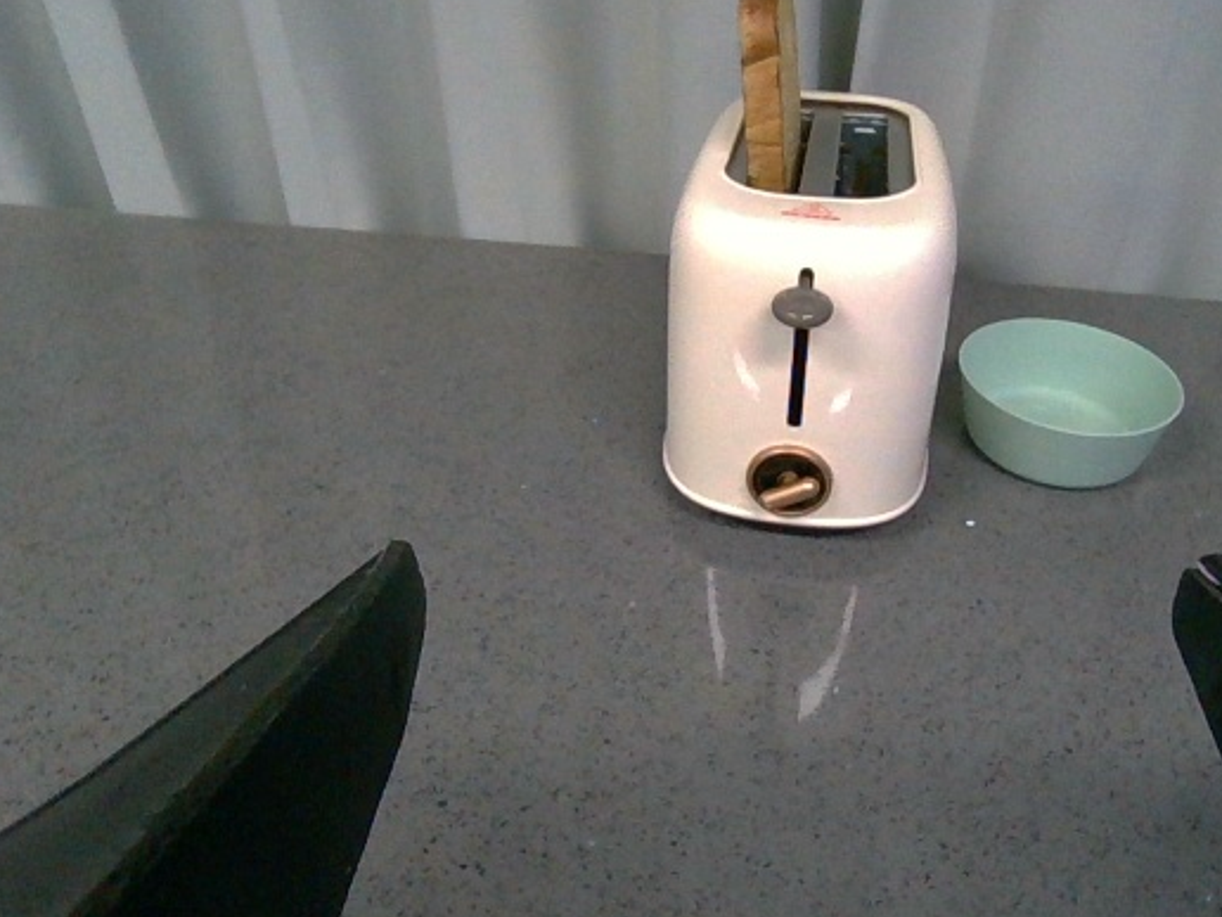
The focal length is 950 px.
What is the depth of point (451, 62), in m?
0.680
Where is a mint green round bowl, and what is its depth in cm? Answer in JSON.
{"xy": [1071, 399], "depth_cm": 56.4}
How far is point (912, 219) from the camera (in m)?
0.390
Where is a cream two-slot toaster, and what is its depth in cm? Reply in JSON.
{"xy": [801, 358], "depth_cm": 39.4}
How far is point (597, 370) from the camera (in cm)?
59.3
